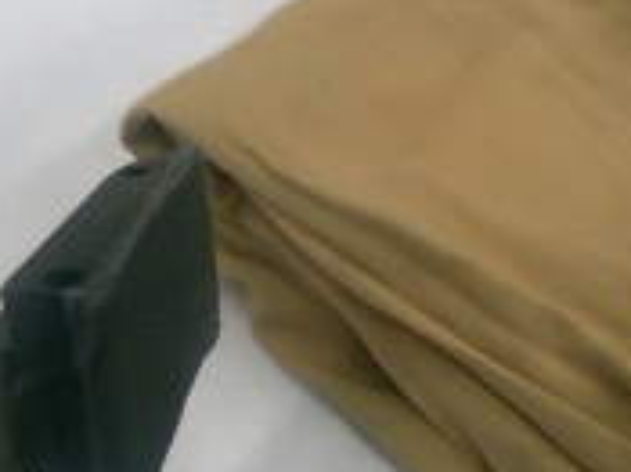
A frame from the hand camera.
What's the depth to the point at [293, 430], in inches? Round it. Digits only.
7
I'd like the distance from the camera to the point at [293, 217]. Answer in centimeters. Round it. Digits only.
17
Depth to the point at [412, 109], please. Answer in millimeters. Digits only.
201
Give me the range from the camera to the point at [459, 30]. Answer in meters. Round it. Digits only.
0.22
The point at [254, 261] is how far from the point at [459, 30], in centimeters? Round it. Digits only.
9
